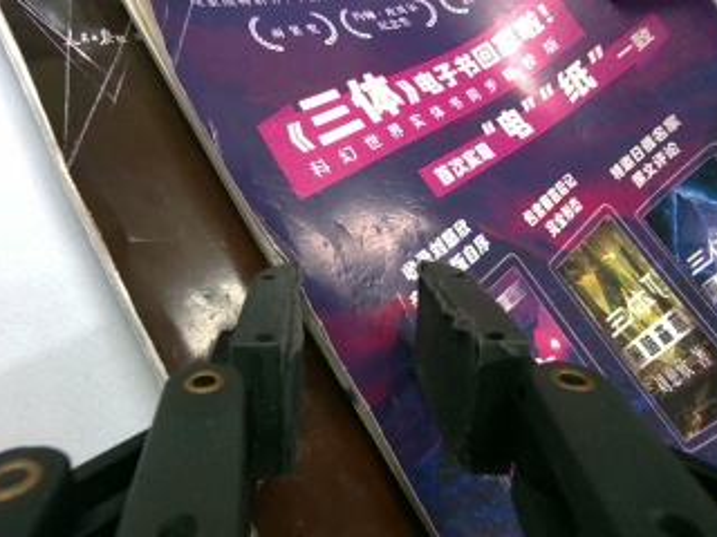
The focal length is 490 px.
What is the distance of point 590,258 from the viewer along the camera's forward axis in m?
0.14

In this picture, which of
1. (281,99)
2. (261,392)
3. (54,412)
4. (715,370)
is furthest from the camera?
(715,370)

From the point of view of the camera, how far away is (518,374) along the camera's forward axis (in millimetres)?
71

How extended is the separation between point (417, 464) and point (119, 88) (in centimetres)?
9.8

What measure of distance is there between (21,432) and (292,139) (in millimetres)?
83

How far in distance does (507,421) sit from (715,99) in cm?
18.3

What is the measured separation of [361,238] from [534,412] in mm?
53

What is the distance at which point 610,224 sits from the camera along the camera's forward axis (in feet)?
0.50

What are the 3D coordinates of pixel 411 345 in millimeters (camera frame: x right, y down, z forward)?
(11, 16, 101)

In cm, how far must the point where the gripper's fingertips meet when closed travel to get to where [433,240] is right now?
2.2

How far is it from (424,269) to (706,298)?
0.361ft

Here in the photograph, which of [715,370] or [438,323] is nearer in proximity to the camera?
[438,323]

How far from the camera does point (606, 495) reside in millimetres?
51

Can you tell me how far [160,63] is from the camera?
0.11 m

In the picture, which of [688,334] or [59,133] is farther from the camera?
[688,334]

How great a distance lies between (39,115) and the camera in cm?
10.0

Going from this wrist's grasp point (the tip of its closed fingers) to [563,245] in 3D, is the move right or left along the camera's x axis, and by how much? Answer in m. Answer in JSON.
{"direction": "right", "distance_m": 0.056}

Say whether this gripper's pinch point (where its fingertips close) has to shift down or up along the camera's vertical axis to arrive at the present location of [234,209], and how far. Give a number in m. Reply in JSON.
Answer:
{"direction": "up", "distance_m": 0.020}

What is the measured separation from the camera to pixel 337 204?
0.11m

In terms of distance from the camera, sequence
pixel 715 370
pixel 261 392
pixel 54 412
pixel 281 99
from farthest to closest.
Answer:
pixel 715 370 > pixel 281 99 > pixel 54 412 > pixel 261 392

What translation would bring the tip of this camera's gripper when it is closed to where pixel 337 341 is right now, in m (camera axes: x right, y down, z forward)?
(-0.005, 0.007, -0.018)

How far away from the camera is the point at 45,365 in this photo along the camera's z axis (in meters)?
0.10

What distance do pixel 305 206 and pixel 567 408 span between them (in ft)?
0.21

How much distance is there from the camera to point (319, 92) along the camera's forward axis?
0.13 m

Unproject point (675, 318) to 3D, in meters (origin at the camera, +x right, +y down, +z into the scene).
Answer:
(0.090, 0.014, 0.145)

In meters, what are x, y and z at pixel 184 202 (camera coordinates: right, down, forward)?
(-0.035, -0.013, 0.096)

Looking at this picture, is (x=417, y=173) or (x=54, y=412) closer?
(x=54, y=412)
